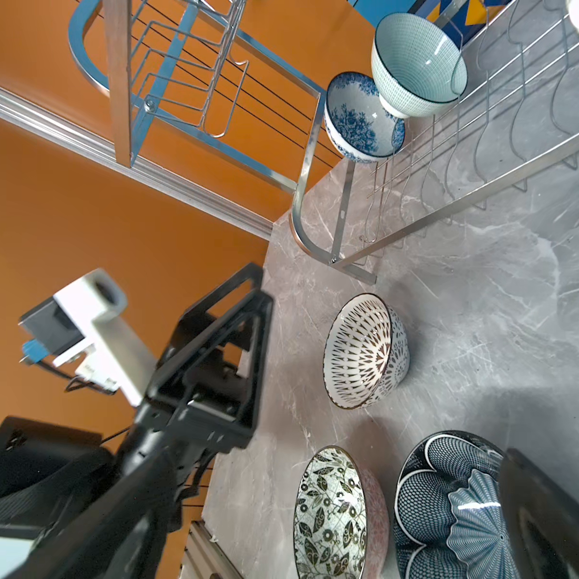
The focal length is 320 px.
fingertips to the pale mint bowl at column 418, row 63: Right 9.5 cm, up 13.4 cm, forward 39.3 cm.
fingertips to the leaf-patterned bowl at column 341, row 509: Right 0.4 cm, down 26.9 cm, forward 14.6 cm.
